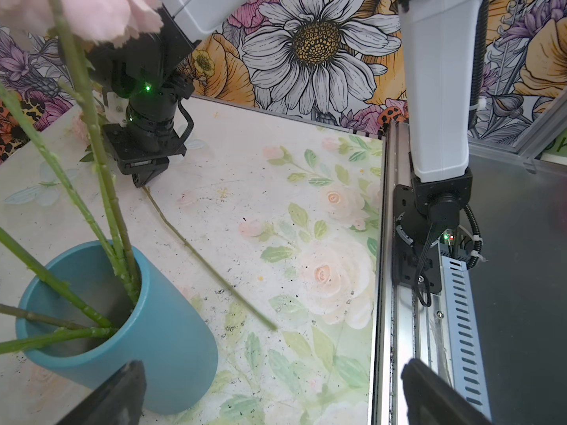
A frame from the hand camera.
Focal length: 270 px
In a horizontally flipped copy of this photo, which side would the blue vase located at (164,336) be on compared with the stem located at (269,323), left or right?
right
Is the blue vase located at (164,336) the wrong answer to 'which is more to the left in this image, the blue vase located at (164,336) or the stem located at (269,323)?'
no
